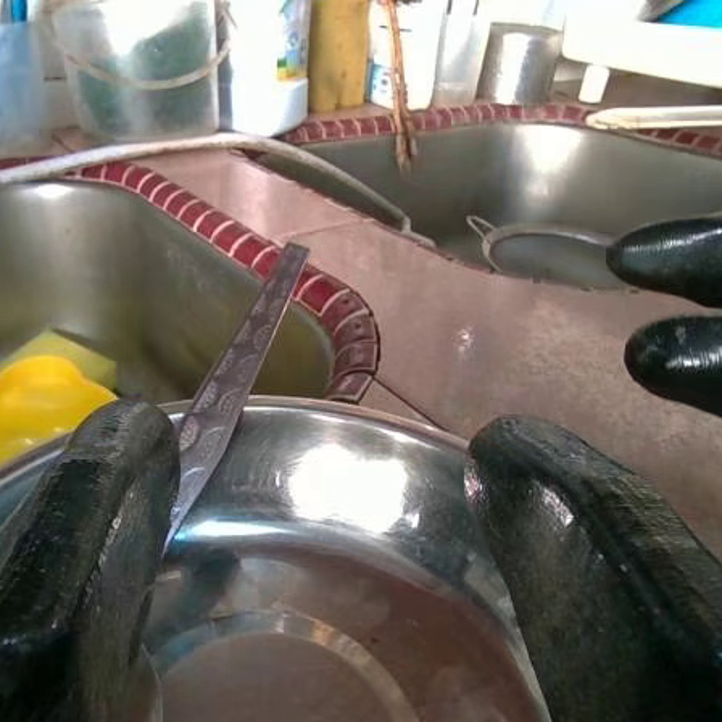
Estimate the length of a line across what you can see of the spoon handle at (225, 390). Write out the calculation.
Physical size ≈ 1.3 cm
Endpoints: (203, 380), (246, 399)
Size in the image = √((246 − 203)² + (399 − 380)²) = 47 px
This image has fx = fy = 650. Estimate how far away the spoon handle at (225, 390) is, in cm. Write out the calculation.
Distance = focal length × physical size / size in the image = 650 × 1.3 / 47 = 18.0 cm
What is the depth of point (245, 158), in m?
0.46
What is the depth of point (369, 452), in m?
0.16
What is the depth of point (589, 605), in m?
0.07
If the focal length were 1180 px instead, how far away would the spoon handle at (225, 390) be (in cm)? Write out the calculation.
Distance = focal length × physical size / size in the image = 1180 × 1.3 / 47 = 32.6 cm
